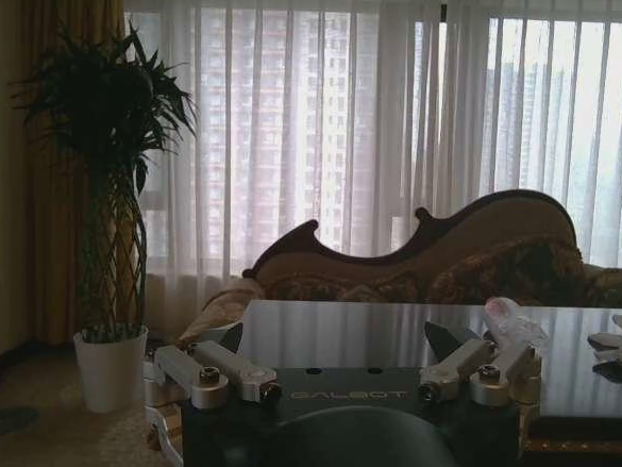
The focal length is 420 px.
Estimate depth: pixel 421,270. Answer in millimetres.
Its depth is about 1983 mm.
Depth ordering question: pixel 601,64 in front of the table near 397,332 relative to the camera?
no
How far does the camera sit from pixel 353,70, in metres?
2.588 m from the camera.
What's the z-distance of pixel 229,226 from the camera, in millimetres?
2651 mm.
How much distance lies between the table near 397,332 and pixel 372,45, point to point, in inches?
About 91.5 in.
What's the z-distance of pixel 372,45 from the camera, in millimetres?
Its depth is about 2578 mm.
